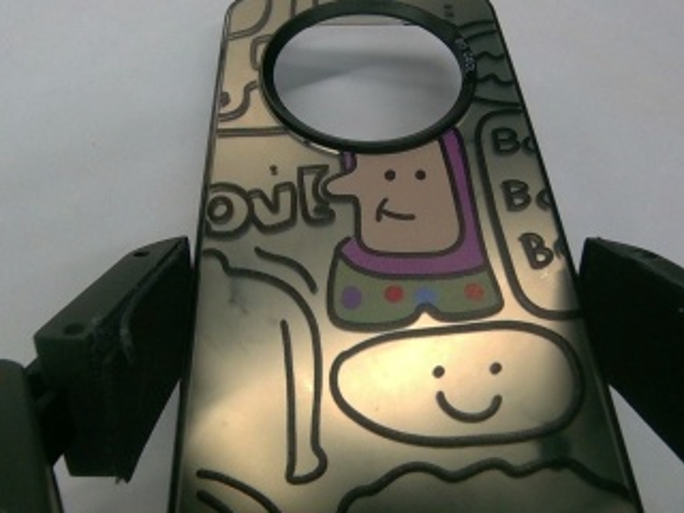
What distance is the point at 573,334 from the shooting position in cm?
8.2

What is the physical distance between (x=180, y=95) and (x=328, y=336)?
3.90 inches

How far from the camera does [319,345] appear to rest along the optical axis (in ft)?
0.266

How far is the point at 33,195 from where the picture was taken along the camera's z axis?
12.2 cm

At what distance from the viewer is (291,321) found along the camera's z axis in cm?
8.3

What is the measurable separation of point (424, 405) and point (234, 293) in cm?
3.9

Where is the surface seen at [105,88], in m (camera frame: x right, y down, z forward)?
(-0.072, -0.051, 0.140)

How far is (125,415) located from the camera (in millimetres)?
68

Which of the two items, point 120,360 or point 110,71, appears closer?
point 120,360

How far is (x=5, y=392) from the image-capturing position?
0.188ft

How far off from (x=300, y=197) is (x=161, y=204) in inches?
2.05

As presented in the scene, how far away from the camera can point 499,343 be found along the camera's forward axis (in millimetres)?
81

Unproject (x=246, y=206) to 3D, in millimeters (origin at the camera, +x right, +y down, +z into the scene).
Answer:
(-19, -10, 92)

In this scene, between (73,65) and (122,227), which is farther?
(73,65)

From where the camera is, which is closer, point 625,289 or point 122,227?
point 625,289

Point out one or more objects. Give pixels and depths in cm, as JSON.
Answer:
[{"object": "glossy cartoon-print phone case", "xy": [385, 321], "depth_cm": 8.3}]

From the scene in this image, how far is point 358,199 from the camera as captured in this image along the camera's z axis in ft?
0.302

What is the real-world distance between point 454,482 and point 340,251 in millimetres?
43
